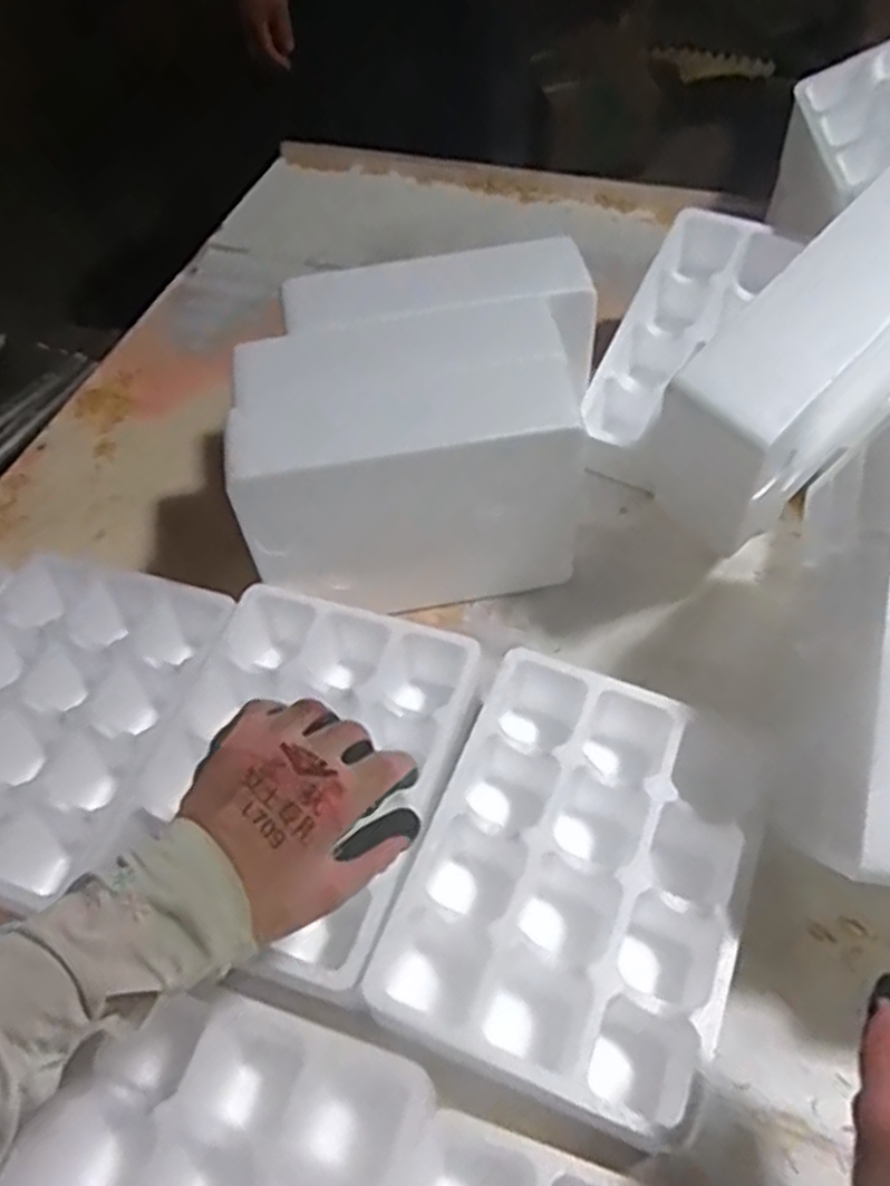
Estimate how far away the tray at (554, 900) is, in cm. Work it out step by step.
Opposite edges: (678, 703), (509, 1085)
Real size ≈ 26.0 cm
Size in pixels = √((678 − 509)² + (1085 − 703)²) = 418 px
Focal length ≈ 860 px
Distance from the camera = focal length × real size / size in pixels = 860 × 26.0 / 418 = 53.5 cm
